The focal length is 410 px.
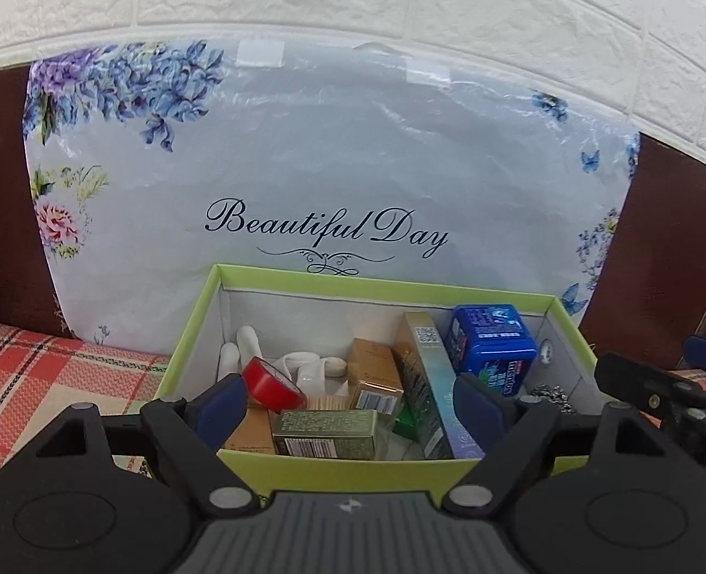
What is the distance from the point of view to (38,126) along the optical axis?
0.727 ft

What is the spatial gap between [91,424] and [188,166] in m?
0.216

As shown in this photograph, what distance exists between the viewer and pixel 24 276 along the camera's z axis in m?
0.290

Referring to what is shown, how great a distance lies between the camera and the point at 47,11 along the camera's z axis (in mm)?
195

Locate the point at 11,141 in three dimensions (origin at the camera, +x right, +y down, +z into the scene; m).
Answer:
(-0.276, -0.116, 0.226)

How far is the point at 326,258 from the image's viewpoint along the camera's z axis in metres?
0.298

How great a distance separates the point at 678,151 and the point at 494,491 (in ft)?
1.206

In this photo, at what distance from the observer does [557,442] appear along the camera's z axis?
86mm

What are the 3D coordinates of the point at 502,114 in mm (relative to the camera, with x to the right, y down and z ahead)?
(102, -117, 246)

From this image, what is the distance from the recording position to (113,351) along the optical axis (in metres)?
0.322

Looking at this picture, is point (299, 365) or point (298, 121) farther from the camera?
point (299, 365)

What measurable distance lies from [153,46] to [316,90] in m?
0.119

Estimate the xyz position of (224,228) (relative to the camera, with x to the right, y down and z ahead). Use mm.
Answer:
(-91, -42, 279)

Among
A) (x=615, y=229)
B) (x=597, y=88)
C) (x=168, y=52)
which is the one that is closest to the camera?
(x=168, y=52)

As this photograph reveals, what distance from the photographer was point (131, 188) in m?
0.256

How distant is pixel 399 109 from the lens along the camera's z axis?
0.799 feet

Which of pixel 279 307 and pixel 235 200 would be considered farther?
pixel 279 307

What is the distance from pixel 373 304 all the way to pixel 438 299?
0.051 meters

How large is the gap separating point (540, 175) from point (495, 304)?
107mm

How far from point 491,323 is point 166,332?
0.267 m

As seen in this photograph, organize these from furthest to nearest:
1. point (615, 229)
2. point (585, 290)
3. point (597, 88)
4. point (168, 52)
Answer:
point (585, 290), point (615, 229), point (597, 88), point (168, 52)

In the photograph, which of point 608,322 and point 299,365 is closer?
point 299,365

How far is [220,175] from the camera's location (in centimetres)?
25.8
